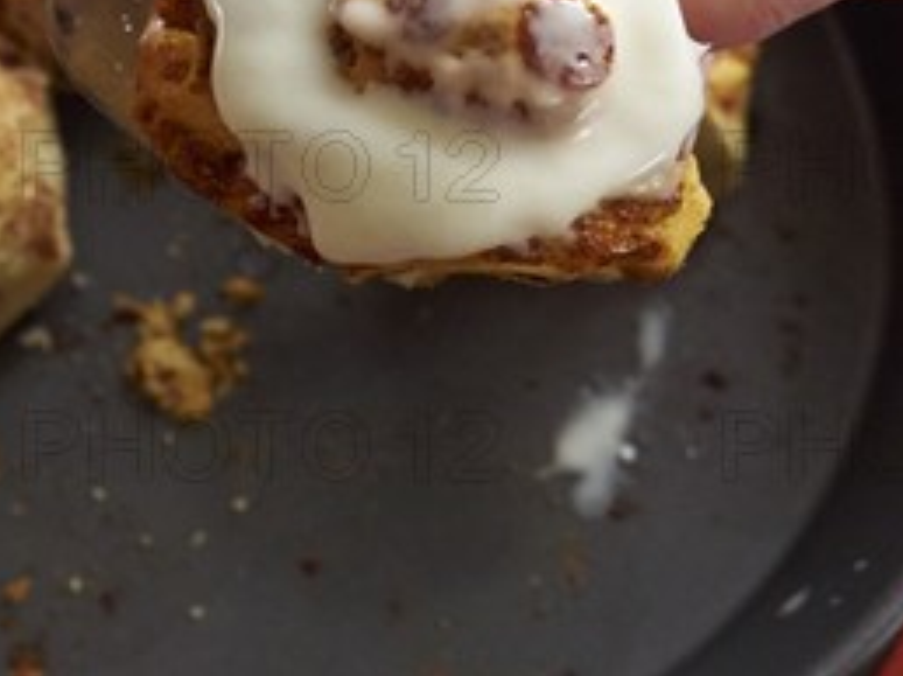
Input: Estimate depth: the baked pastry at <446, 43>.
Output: 37.9 centimeters
